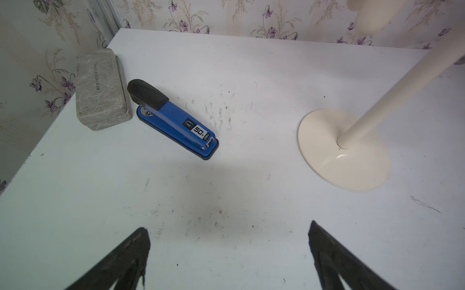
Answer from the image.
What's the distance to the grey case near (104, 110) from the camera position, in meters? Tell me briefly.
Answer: The camera sees the grey case near (104, 110) at a depth of 0.246 m.
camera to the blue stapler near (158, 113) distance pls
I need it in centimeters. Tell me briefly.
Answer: Seen from the camera, the blue stapler near (158, 113) lies at a depth of 22.8 cm.
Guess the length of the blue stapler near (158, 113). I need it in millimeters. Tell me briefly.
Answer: At full length, the blue stapler near (158, 113) measures close to 147 mm.
